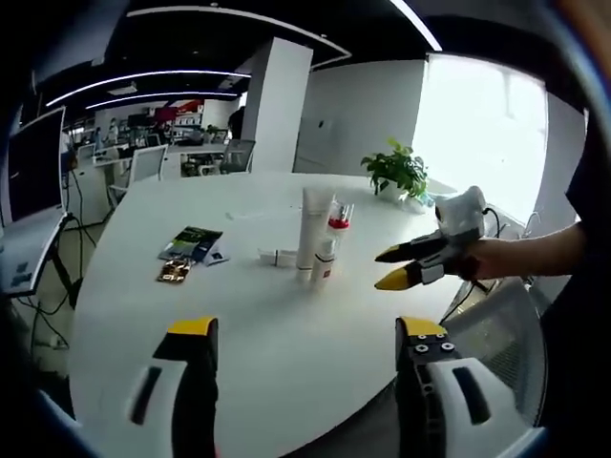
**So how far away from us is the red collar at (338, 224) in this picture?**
around 36.7cm

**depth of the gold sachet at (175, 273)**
around 33.4cm

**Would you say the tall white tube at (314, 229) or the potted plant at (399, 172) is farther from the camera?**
the potted plant

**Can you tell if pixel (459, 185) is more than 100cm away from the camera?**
yep

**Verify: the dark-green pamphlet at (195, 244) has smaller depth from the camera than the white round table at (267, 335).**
nope

